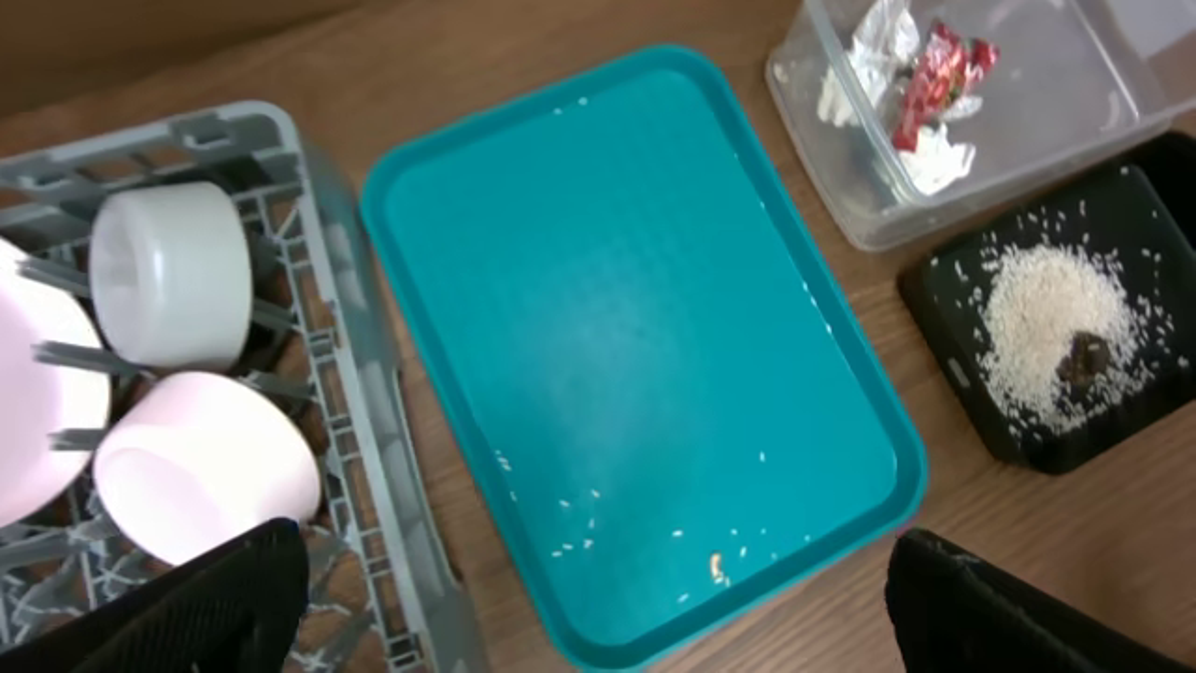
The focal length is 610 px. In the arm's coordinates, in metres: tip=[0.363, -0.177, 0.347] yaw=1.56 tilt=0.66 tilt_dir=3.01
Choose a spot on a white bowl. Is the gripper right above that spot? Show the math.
White bowl: at (56, 399)
Where the gripper would land: (552, 479)
Offset right in the image ≈ -0.314 m
Offset up in the image ≈ 0.048 m
Image right, in the arm's axes = (cos(yaw), sin(yaw)) = (cos(1.56), sin(1.56)) = (0.011, 1.000)
Image up, in the arm's axes = (-sin(yaw), cos(yaw)) = (-1.000, 0.011)
Move = offset right × image right + offset up × image up = -0.314 × (0.011, 1.000) + 0.048 × (-1.000, 0.011) = (-0.051, -0.313) m
New position = tip + move = (0.363, -0.177) + (-0.051, -0.313) = (0.312, -0.490) m
Length of the move = √((-0.051)² + (-0.313)²) = 0.317 m
Lined up (within 0.02 m)? 0.317 ≥ 0.02, so no
